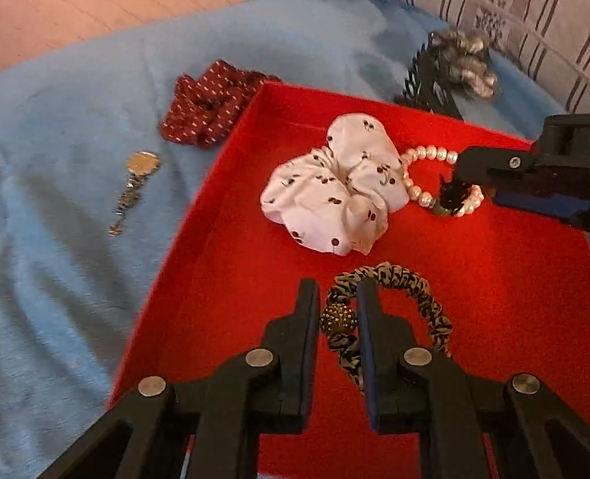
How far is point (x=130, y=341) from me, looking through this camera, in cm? 12.4 cm
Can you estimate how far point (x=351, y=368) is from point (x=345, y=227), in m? 0.073 m
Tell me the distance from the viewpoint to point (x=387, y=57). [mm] 352 mm
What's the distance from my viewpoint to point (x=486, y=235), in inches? 8.2 in
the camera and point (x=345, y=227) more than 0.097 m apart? yes
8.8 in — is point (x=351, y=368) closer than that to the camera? yes
